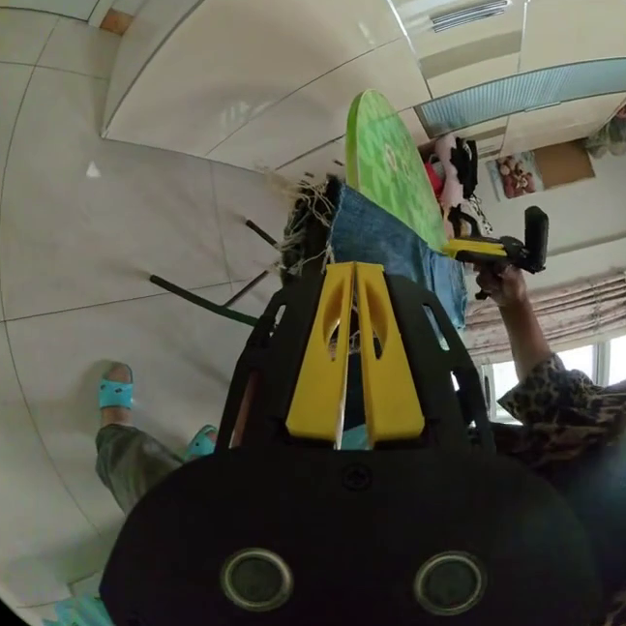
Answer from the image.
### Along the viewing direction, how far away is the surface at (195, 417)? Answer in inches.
38.5 inches

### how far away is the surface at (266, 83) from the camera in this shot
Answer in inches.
25.4 inches

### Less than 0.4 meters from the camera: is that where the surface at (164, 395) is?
no

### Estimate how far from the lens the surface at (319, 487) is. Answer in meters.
0.051 meters

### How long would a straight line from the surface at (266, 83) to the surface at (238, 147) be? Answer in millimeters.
436 millimeters

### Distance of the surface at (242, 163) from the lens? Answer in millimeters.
1215 millimeters

